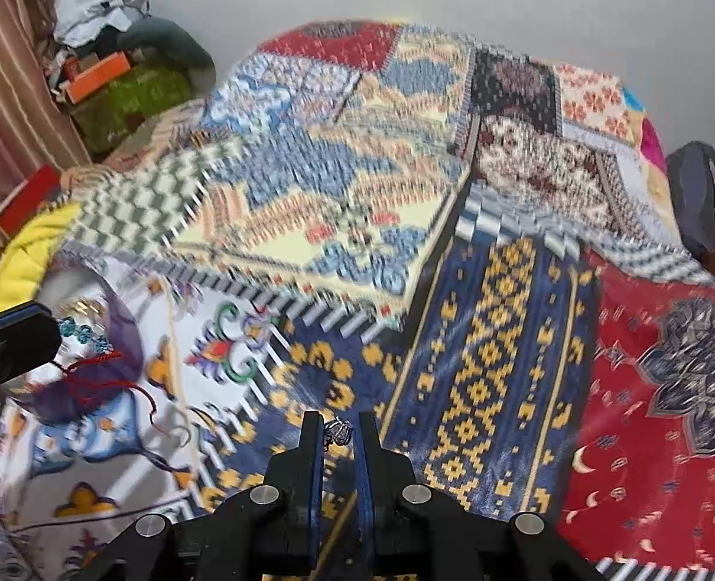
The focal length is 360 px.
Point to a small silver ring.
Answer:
[340,434]

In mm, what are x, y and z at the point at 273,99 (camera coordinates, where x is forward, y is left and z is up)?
(507, 125, 303)

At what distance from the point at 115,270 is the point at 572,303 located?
29.4 cm

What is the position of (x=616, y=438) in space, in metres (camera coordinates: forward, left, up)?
(0.121, -0.117, -0.060)

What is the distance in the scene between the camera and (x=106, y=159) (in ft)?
3.01

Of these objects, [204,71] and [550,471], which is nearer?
[550,471]

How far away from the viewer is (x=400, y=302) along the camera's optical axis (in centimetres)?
17.0

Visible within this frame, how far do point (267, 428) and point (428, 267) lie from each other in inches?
4.30

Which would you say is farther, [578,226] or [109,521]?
[578,226]

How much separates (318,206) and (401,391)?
0.12 metres

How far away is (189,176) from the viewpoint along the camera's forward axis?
0.844ft

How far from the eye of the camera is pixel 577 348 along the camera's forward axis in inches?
5.93

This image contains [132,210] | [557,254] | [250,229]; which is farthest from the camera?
[132,210]

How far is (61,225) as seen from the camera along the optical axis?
1.338 feet

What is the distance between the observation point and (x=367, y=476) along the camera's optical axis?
82 mm

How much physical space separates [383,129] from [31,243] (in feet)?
1.77

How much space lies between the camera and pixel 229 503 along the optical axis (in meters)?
0.07

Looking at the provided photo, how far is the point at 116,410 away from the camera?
6.39 inches
